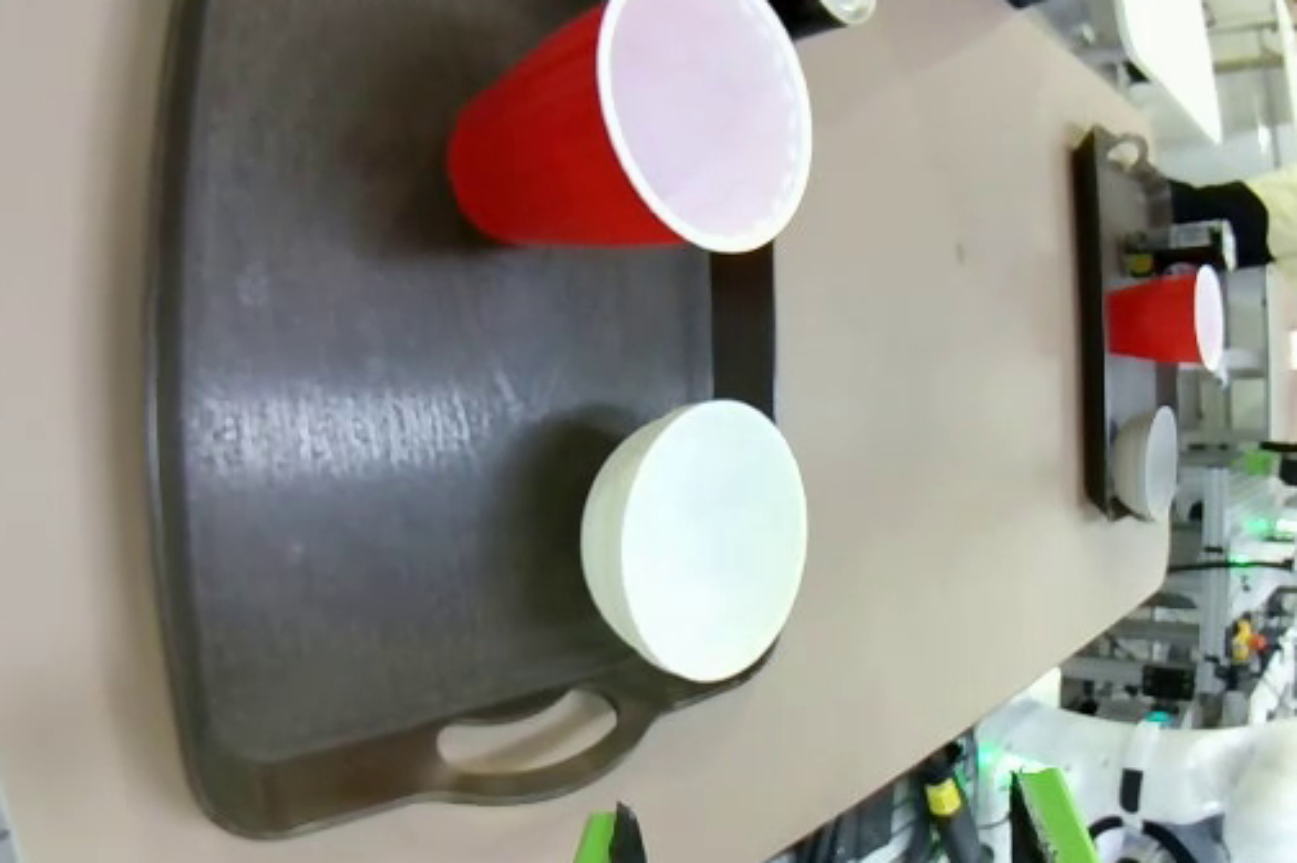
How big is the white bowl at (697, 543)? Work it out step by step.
True size ≈ 11.2 cm
Opposite edges: (694, 404), (694, 681)
Apparent size = 681 - 404 = 277 px
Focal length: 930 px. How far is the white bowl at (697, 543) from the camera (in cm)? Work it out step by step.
Distance = focal length · true size / apparent size = 930 · 11.2 / 277 = 37.6 cm
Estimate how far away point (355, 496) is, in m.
0.32
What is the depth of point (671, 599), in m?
0.37
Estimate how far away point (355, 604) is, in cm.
32.1
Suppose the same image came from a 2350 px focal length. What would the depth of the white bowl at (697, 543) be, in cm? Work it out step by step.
Distance = focal length · true size / apparent size = 2350 · 11.2 / 277 = 95.0 cm
